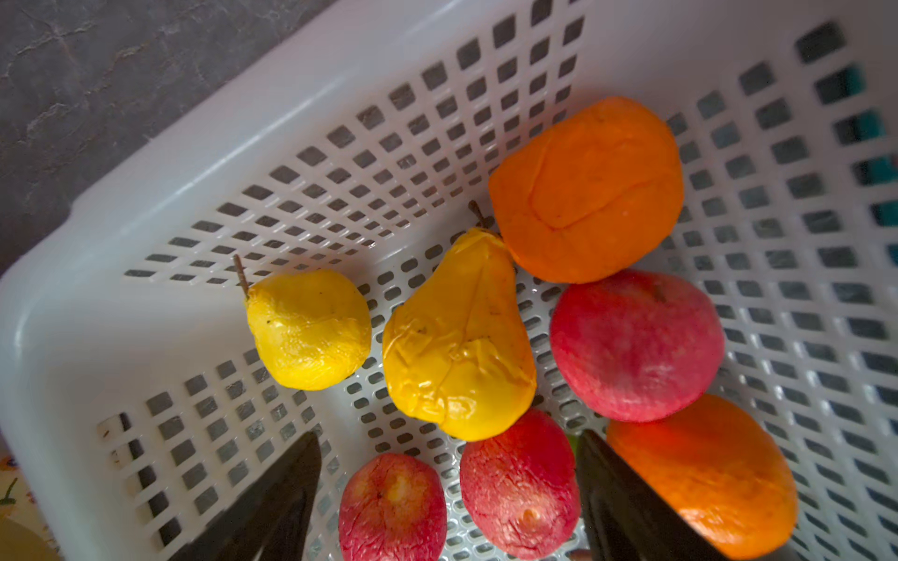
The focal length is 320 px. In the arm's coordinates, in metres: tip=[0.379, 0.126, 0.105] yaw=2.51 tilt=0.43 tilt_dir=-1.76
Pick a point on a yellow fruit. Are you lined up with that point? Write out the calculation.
Yellow fruit: at (459, 370)
Going straight down, the gripper lands at: (451, 414)
Offset right in the picture ≈ 0.002 m
Offset up in the picture ≈ 0.015 m
Picture right, in the arm's axes = (cos(yaw), sin(yaw)) = (cos(2.51), sin(2.51)) = (-0.807, 0.590)
Picture up, in the arm's axes = (-sin(yaw), cos(yaw)) = (-0.590, -0.807)
Move = offset right × picture right + offset up × picture up = 0.002 × (-0.807, 0.590) + 0.015 × (-0.590, -0.807) = (-0.010, -0.011) m
Target = tip + move = (0.379, 0.126) + (-0.010, -0.011) = (0.369, 0.115) m
Distance to move = √((-0.010)² + (-0.011)²) = 0.015 m
Lined up (within 0.02 m)? 0.015 < 0.02, so yes
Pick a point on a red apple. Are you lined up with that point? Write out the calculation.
Red apple: at (634, 332)
Going straight down, the gripper lands at: (451, 414)
Offset right in the picture ≈ 0.063 m
Offset up in the picture ≈ 0.030 m
Picture right, in the arm's axes = (cos(yaw), sin(yaw)) = (cos(2.51), sin(2.51)) = (-0.807, 0.590)
Picture up, in the arm's axes = (-sin(yaw), cos(yaw)) = (-0.590, -0.807)
Move = offset right × picture right + offset up × picture up = 0.063 × (-0.807, 0.590) + 0.030 × (-0.590, -0.807) = (-0.069, 0.013) m
Target = tip + move = (0.379, 0.126) + (-0.069, 0.013) = (0.310, 0.139) m
Distance to move = √((-0.069)² + 0.013²) = 0.070 m
Lined up (within 0.02 m)? 0.070 ≥ 0.02, so no
